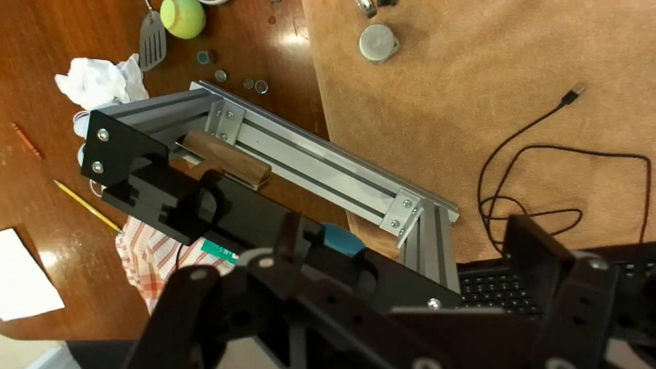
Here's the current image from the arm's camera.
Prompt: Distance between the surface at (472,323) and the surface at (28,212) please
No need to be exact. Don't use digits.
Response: Thirty-nine inches

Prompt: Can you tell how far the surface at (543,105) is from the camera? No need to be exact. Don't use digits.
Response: Twenty-one inches

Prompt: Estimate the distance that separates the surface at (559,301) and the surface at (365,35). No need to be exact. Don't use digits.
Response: Sixteen inches

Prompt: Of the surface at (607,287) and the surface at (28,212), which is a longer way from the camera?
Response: The surface at (28,212)

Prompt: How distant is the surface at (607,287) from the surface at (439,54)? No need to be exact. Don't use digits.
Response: Twenty inches

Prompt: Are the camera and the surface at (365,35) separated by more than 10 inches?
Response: Yes

